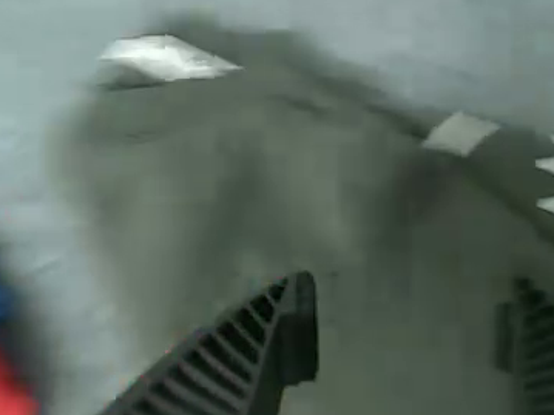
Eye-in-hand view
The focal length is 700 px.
line length the spot at pixel (x=68, y=296) to the olive shirt located at (x=394, y=209):
11cm
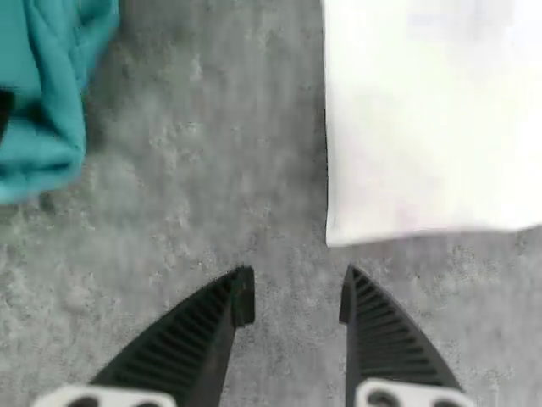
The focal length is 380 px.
line length the spot at pixel (x=466, y=87) to the white shirt located at (x=432, y=119):
2cm
